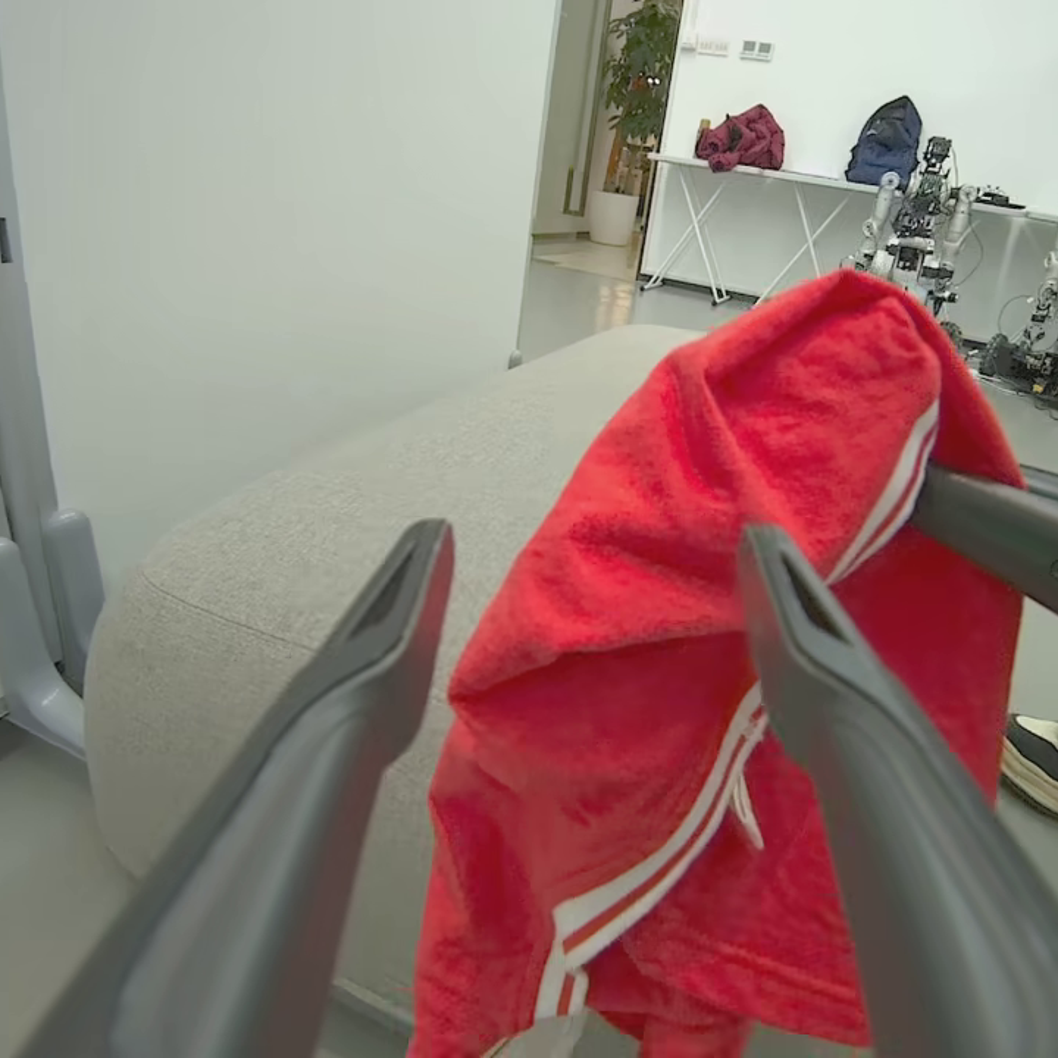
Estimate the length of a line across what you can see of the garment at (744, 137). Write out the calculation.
Real size: about 42.8 cm
Edge pixels: (698, 139), (783, 136)
Size in pixels = sqrt((783 - 698)^2 + (139 - 136)^2) = 85 px
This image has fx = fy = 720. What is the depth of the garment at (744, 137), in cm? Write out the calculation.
Distance = focal length * real size / size in pixels = 720 * 42.8 / 85 = 362.5 cm
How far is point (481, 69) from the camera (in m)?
1.097
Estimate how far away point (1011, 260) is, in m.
3.253
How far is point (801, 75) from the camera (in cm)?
352.8
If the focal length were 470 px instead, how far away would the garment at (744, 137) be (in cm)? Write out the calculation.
Distance = focal length * real size / size in pixels = 470 * 42.8 / 85 = 236.7 cm
